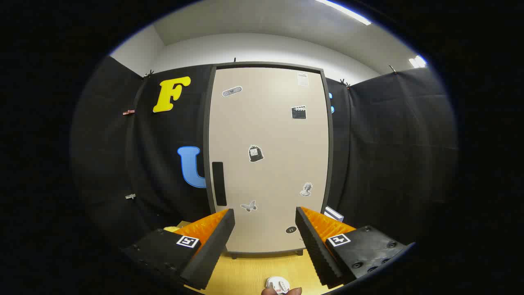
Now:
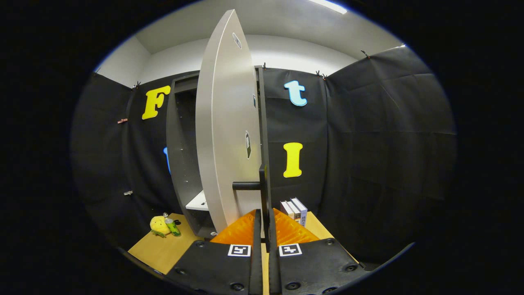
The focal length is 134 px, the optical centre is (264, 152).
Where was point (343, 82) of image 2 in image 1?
[368, 94]
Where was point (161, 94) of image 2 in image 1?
[179, 85]
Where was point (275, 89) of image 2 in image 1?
hidden
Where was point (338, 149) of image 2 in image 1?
[358, 158]
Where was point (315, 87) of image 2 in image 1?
[340, 95]
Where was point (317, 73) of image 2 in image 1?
[342, 81]
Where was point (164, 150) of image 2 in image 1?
[179, 149]
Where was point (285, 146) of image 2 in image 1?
hidden
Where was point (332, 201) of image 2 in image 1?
[348, 208]
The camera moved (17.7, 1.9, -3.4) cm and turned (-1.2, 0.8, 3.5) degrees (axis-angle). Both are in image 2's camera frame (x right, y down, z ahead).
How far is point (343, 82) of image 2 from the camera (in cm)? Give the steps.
Match in image 1: (368, 94)
Lens distortion: too large to triangulate
Depth by eye ≈ 75.4 cm
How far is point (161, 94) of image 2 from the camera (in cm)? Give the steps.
Match in image 1: (179, 85)
Lens distortion: too large to triangulate
Depth by eye ≈ 72.3 cm
